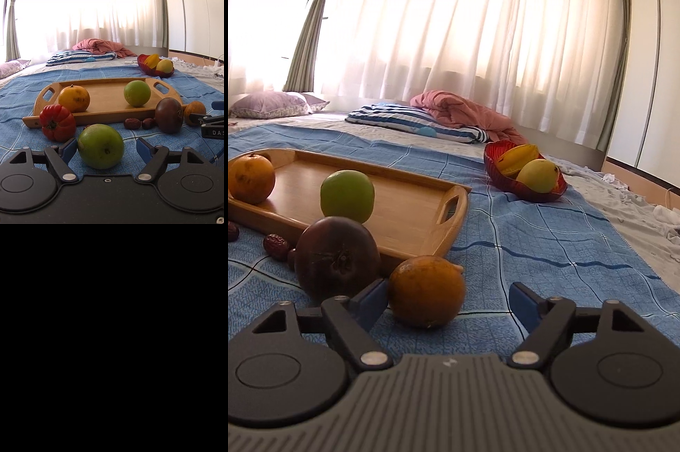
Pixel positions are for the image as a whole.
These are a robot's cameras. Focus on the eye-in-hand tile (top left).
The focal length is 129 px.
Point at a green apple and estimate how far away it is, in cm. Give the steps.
Pixel: (137, 93)
Edge pixels: (126, 101), (148, 85)
Apparent size = sqrt((148 - 126)^2 + (101 - 85)^2) = 27 px
True size ≈ 6.1 cm
Depth = focal length * true size / apparent size = 129 * 6.1 / 27 = 29.1 cm
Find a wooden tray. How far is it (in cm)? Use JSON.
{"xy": [108, 96], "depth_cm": 34.7}
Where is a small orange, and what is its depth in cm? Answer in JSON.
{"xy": [194, 110], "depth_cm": 20.7}
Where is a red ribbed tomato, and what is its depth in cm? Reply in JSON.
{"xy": [57, 125], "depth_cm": 18.6}
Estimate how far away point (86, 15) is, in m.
1.373
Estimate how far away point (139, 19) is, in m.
1.505
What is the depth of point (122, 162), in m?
0.157
